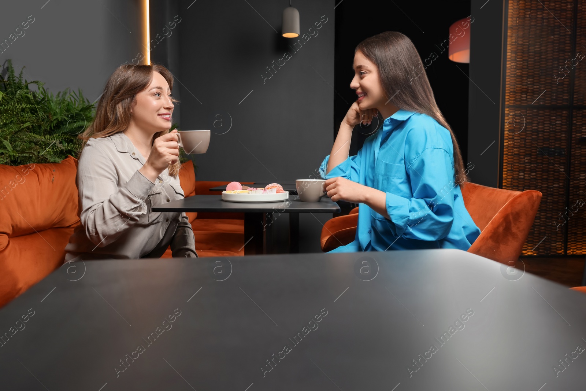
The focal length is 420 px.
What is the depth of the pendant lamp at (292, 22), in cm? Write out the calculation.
Edge pixels: (290, 6), (290, 37)
Physical span ≈ 33.4 cm
Apparent span = 37 − 6 = 31 px
Depth = focal length × physical span / apparent span = 420 × 33.4 / 31 = 452.5 cm
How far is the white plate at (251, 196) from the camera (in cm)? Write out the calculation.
Edge pixels: (221, 196), (288, 196)
Physical span ≈ 22.3 cm
Apparent span = 288 − 221 = 67 px
Depth = focal length × physical span / apparent span = 420 × 22.3 / 67 = 139.8 cm
